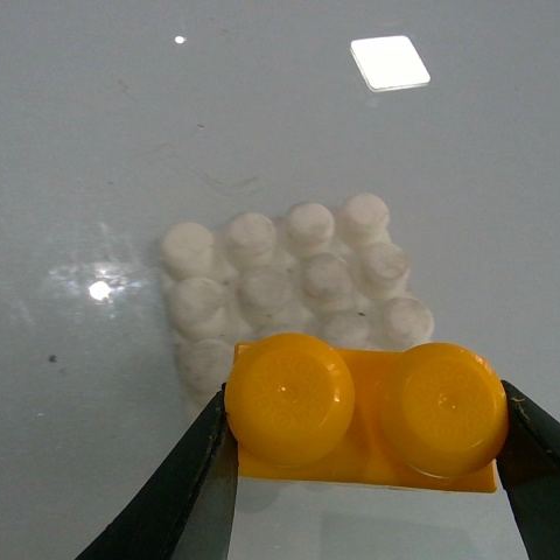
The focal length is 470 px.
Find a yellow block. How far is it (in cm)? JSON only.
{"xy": [414, 419], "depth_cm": 8.9}
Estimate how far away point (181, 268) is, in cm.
23.0
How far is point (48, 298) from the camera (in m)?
0.235
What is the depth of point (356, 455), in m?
0.098
